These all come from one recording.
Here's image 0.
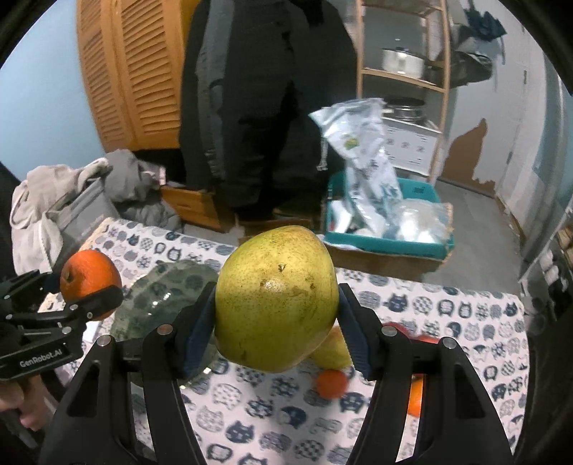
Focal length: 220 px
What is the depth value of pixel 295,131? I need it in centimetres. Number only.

55.0

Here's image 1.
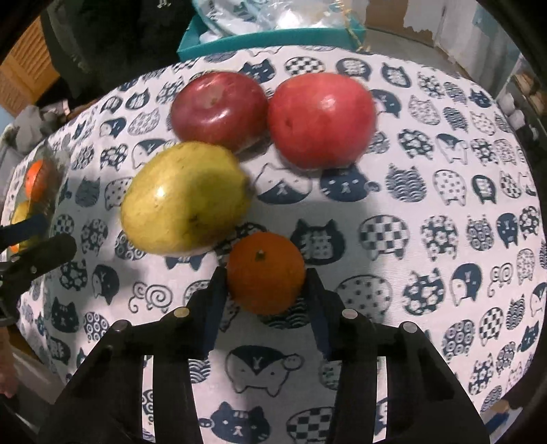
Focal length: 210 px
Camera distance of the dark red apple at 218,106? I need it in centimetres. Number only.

11.7

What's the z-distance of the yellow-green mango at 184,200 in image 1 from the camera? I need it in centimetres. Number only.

9.6

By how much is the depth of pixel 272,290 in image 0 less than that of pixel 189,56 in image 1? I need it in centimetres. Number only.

19.8

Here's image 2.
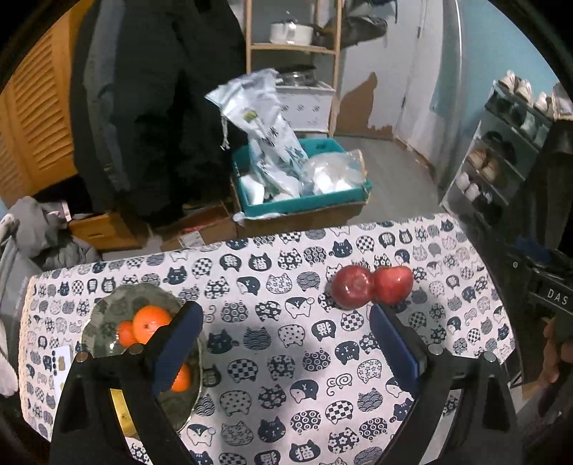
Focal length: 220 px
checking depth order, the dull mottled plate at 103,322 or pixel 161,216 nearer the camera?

dull mottled plate at 103,322

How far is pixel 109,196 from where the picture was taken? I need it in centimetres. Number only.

47.7

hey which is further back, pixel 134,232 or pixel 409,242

pixel 134,232

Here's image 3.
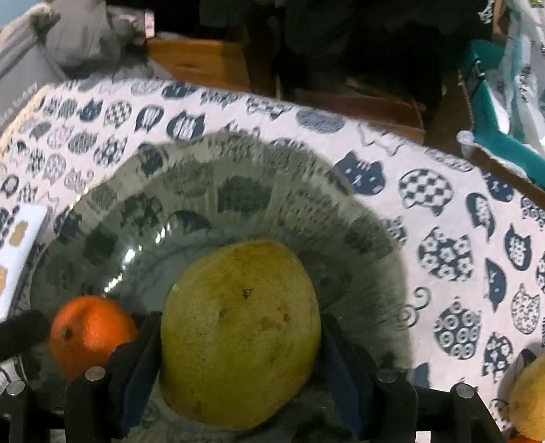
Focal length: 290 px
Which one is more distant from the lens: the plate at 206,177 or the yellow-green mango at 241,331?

plate

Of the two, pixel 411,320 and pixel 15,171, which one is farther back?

pixel 15,171

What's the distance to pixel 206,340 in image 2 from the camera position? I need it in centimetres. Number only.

27.7

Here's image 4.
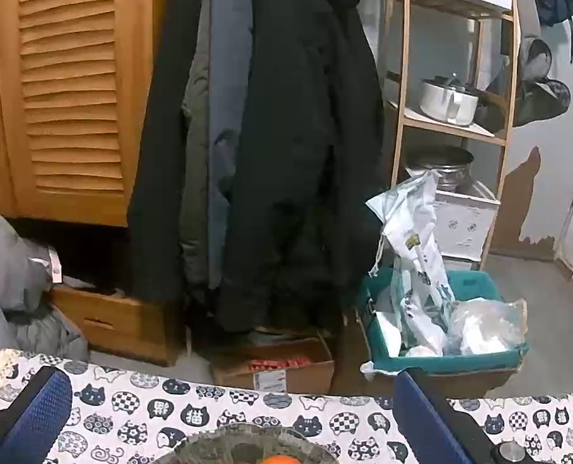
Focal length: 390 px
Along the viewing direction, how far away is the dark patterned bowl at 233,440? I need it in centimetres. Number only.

45.3

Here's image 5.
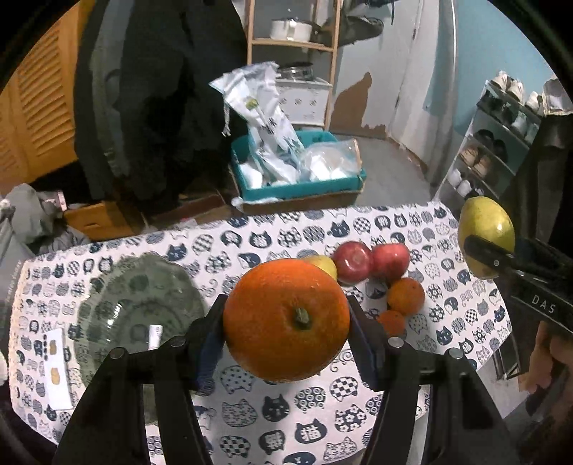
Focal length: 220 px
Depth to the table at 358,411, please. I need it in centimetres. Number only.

20.9

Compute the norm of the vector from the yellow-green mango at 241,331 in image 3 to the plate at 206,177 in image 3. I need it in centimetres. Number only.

16.7

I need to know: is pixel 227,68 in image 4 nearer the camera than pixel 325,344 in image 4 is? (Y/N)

Y.

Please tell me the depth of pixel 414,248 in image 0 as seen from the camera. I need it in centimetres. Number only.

45.7

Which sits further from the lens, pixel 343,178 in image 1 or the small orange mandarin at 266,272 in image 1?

pixel 343,178 in image 1

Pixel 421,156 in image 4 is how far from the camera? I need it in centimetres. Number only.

101.0

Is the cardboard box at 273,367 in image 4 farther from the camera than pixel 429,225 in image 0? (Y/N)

Y.

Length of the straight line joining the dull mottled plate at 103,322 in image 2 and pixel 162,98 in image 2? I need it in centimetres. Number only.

47.3

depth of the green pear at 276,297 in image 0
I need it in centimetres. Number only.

8.2

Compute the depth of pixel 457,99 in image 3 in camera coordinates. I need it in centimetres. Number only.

36.1

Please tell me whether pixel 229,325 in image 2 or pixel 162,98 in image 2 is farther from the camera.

pixel 162,98 in image 2

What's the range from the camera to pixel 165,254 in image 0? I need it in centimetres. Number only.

45.1

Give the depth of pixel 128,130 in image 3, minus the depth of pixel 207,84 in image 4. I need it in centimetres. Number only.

-34.5

